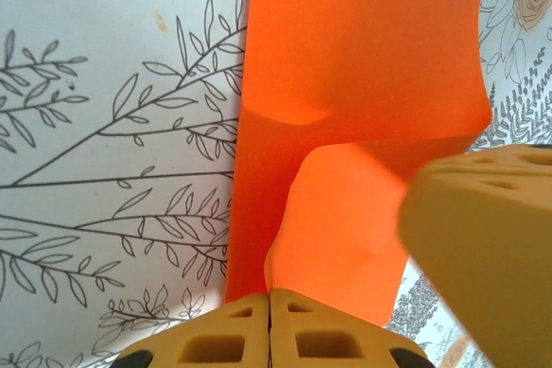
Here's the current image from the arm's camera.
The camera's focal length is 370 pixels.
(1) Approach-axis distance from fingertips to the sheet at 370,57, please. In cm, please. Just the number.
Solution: 3.9
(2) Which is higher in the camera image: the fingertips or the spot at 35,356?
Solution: the fingertips
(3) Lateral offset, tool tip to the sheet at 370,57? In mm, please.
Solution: 28 right
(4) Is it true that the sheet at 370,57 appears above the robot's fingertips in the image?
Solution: yes
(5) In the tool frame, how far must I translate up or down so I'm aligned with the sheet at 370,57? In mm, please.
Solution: 56 up
